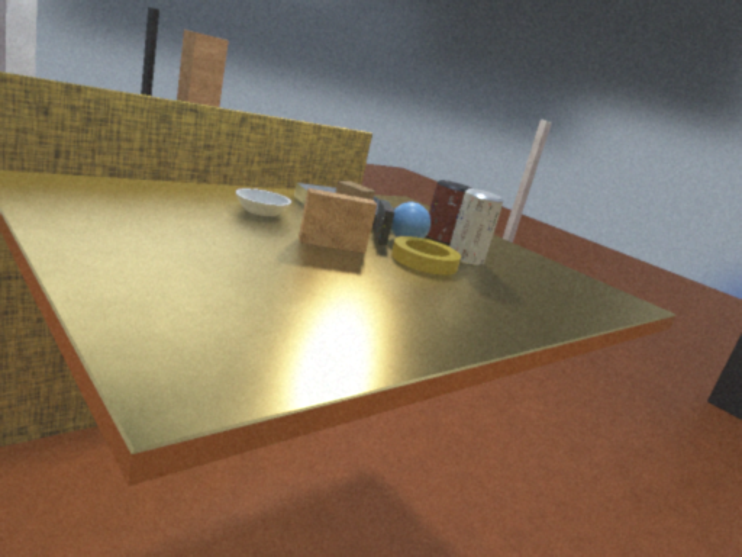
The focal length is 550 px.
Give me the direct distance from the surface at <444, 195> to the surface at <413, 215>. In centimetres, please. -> 10 cm
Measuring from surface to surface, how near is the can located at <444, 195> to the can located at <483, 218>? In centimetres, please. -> 5 cm
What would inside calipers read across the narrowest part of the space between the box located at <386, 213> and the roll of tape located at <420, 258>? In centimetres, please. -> 2 cm
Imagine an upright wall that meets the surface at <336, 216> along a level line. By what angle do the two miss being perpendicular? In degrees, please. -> 90°
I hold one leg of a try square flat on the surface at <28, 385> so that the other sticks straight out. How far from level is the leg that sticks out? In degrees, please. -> 0°
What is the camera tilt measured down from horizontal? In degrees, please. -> 19°
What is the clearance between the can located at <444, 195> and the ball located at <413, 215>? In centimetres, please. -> 4 cm
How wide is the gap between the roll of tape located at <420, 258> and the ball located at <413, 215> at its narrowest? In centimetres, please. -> 1 cm
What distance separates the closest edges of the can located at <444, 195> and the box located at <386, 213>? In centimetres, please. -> 9 cm
